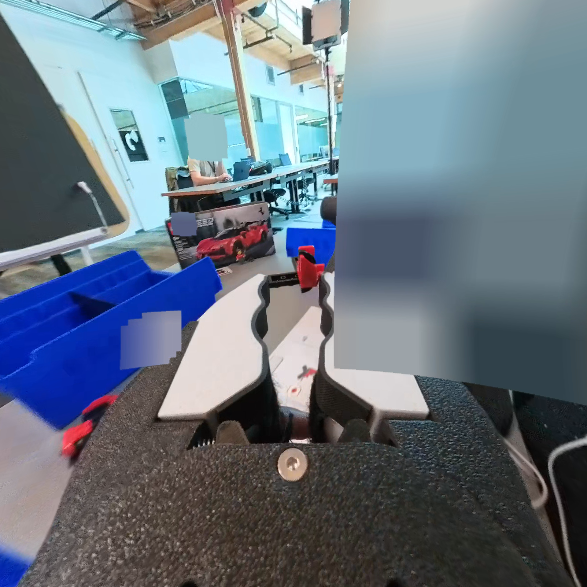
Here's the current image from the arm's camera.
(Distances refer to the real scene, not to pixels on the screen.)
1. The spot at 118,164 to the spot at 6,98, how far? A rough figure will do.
approx. 502 cm
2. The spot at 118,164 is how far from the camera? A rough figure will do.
approx. 424 cm
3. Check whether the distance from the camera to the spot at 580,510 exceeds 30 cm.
nope
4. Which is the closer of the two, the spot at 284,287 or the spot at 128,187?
the spot at 284,287
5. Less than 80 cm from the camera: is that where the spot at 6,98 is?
yep
